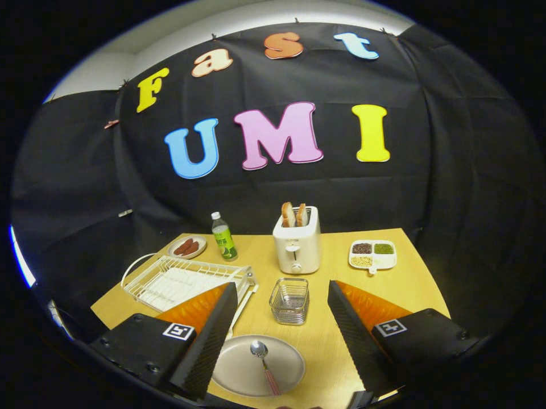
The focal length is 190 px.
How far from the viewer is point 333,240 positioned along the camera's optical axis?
686mm

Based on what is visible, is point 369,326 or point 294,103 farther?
point 294,103

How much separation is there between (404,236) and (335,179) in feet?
1.303

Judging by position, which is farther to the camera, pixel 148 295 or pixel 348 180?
pixel 348 180

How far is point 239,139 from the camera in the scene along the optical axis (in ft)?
2.515

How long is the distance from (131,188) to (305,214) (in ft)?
3.539

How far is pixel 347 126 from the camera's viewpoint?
673 millimetres

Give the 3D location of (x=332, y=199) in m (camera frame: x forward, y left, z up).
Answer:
(0.789, -0.260, 0.029)

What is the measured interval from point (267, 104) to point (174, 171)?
602 mm

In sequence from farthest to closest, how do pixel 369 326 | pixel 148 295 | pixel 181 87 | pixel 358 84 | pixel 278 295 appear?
pixel 181 87, pixel 358 84, pixel 148 295, pixel 278 295, pixel 369 326

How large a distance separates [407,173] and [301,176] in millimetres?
506

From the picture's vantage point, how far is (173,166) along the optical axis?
864 millimetres

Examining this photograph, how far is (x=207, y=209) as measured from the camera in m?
0.917

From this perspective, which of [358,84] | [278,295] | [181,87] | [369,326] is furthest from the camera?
[181,87]

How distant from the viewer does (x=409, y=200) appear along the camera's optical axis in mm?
724

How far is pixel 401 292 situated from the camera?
1.120 ft

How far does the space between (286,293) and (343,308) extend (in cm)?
34.5

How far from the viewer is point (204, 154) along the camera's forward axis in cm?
81.6

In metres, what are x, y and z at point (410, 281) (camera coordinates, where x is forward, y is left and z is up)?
(0.362, -0.375, -0.239)

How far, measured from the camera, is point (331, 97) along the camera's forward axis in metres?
0.641

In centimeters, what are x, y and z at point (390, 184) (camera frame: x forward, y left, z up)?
(71.9, -52.7, 10.8)

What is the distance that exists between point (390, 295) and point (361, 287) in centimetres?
8.9

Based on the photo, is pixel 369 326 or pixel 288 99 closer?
pixel 369 326
